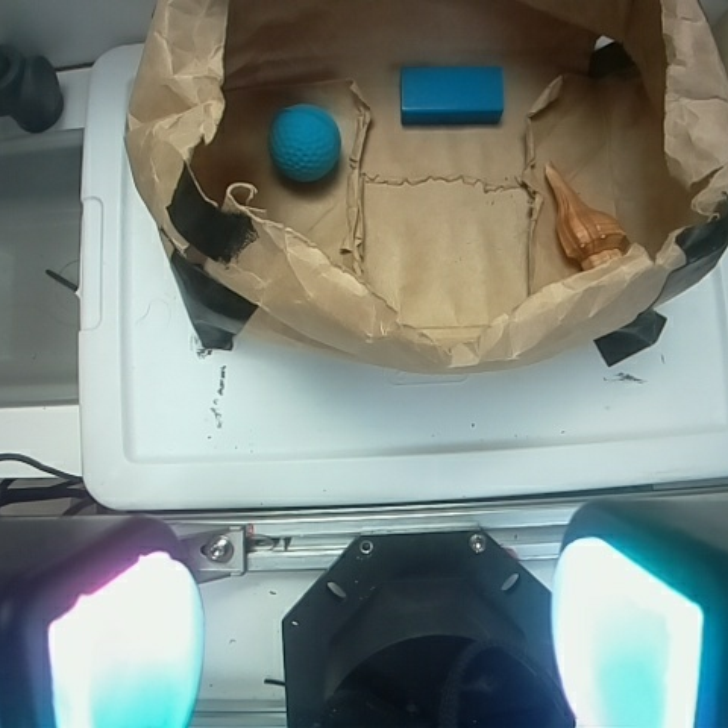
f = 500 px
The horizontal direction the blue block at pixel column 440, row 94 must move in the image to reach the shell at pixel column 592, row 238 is right.
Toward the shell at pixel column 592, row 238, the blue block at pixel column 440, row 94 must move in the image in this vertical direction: down.
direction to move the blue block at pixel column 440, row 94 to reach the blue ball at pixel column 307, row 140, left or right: left
